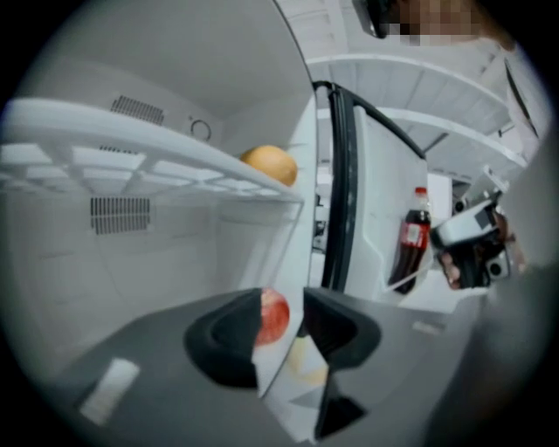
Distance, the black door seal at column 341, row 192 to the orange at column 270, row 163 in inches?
4.2 inches.

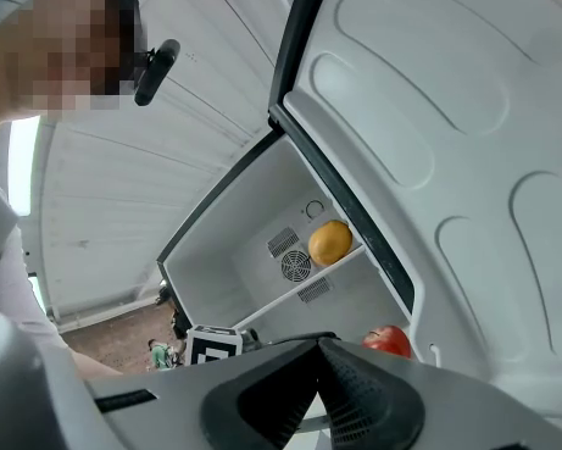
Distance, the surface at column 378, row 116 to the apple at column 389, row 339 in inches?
11.1 inches.

